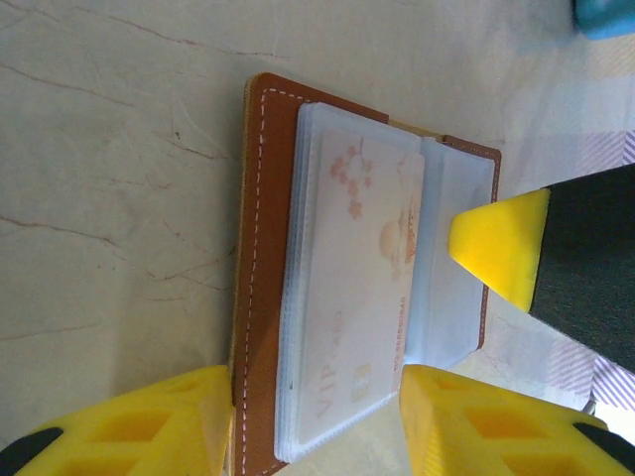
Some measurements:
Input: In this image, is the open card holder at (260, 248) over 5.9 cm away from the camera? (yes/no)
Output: yes
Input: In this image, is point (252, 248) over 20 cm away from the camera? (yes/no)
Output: no
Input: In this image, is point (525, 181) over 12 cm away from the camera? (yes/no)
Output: yes
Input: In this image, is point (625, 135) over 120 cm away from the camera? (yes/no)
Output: no
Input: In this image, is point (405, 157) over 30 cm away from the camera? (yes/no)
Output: no
